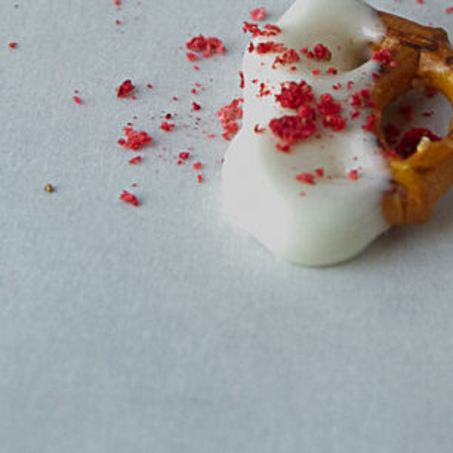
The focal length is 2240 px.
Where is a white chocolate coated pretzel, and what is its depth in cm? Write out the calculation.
Pixel: (338, 128)
Endpoints: (267, 246), (415, 24)
Size in pixels = √((415 - 267)² + (246 - 24)²) = 267 px
Physical size ≈ 4.3 cm
Distance from the camera = focal length · physical size / size in pixels = 2240 · 4.3 / 267 = 36.1 cm
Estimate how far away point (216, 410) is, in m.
0.333
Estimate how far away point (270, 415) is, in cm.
33.2
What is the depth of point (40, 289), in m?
0.347
